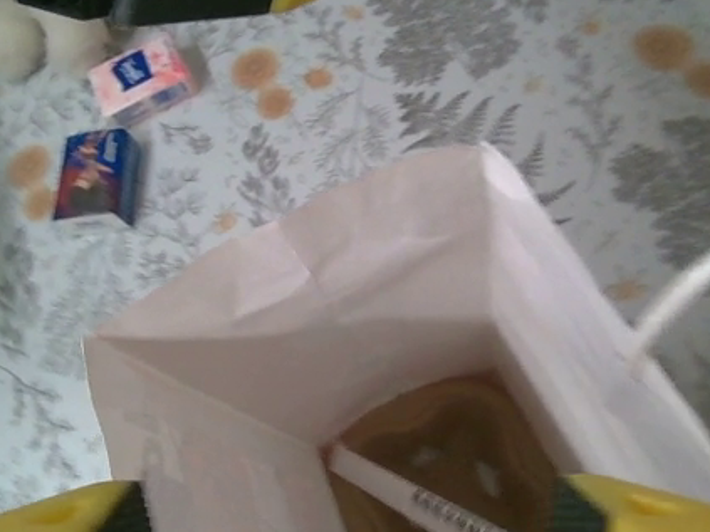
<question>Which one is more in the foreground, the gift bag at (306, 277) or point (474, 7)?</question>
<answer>The gift bag at (306, 277)</answer>
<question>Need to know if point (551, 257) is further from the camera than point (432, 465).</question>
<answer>Nope</answer>
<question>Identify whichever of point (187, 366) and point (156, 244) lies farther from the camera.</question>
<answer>Point (156, 244)</answer>
